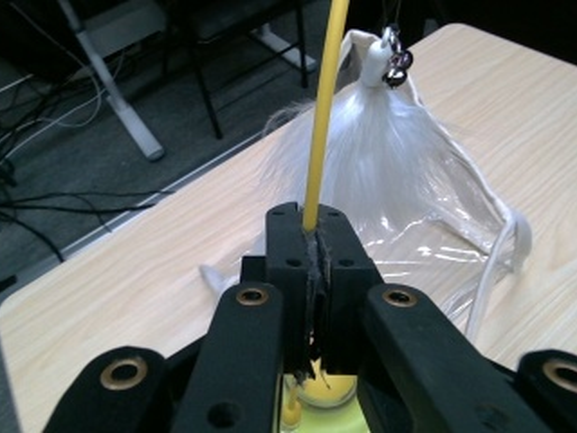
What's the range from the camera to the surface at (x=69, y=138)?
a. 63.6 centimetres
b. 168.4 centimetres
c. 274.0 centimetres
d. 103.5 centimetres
b. 168.4 centimetres

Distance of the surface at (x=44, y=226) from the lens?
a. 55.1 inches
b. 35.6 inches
a. 55.1 inches

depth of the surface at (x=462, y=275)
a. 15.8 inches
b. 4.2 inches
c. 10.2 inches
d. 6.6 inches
a. 15.8 inches

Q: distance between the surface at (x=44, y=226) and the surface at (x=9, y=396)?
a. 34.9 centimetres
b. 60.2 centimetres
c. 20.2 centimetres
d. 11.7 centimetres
b. 60.2 centimetres

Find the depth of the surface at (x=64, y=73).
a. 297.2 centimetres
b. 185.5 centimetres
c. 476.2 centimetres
b. 185.5 centimetres

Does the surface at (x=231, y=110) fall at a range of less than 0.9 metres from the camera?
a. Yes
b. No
b. No

